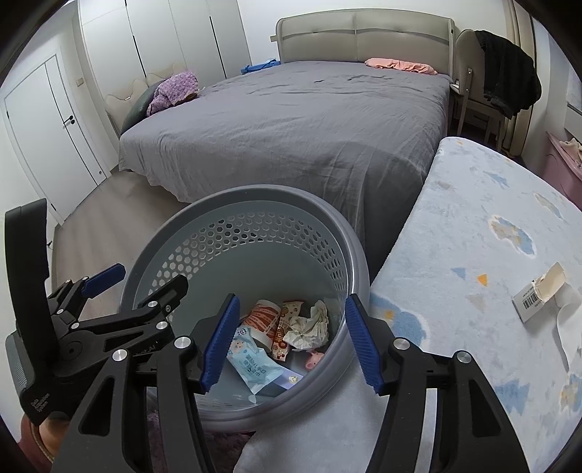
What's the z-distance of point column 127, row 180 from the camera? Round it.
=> 1.68 m
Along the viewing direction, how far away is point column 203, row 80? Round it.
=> 1.94 m
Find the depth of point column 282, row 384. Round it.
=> 0.31 m
